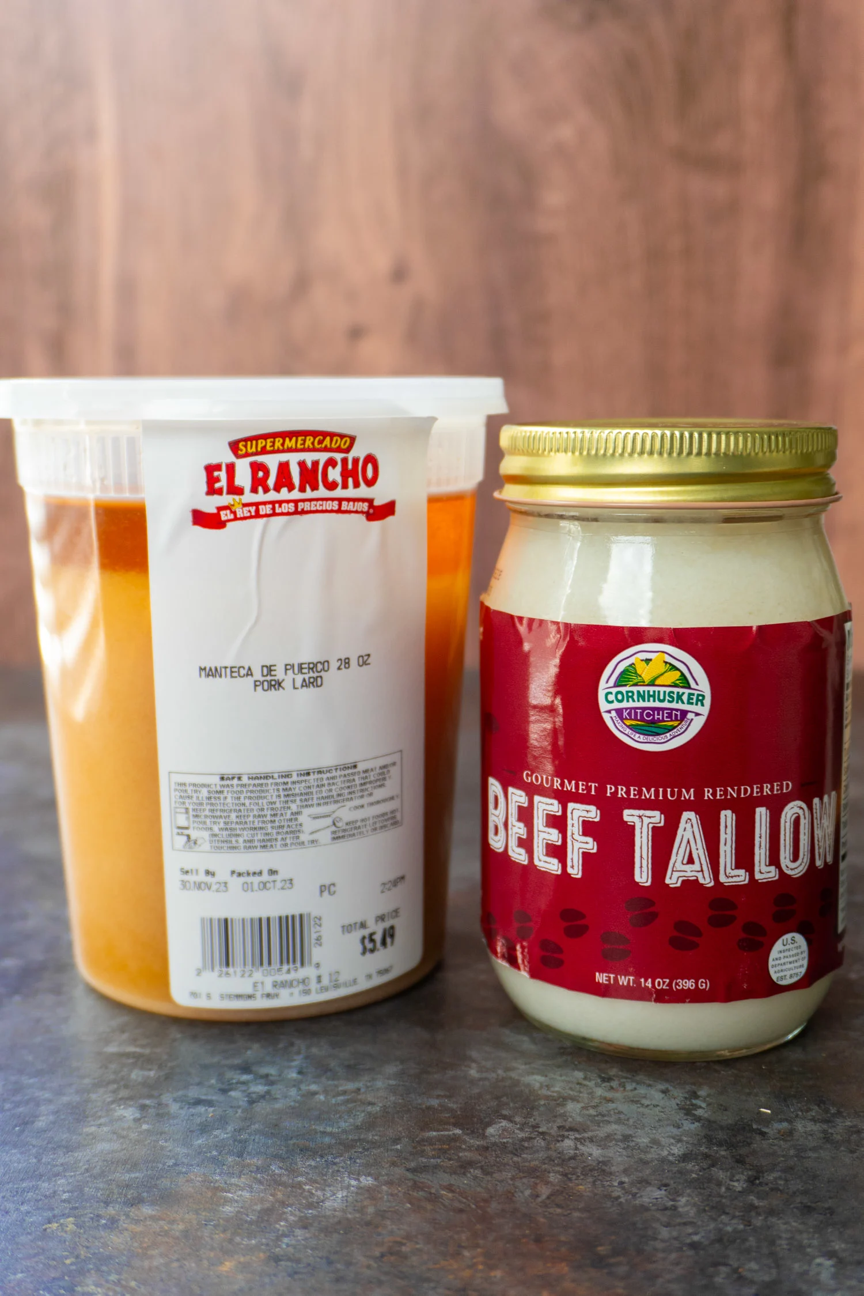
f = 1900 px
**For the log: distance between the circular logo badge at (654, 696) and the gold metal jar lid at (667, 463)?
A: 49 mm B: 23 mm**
A: 49 mm

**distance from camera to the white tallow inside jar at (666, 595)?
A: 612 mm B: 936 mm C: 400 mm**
C: 400 mm

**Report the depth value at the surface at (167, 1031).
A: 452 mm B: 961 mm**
A: 452 mm

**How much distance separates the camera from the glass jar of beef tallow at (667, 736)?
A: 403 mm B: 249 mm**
A: 403 mm

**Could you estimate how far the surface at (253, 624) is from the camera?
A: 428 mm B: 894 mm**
A: 428 mm

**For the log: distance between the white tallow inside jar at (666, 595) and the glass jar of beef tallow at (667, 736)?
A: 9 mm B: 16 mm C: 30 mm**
C: 30 mm

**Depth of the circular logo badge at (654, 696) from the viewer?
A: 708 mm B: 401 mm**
B: 401 mm

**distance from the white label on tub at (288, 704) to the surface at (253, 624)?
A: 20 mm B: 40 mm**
A: 20 mm

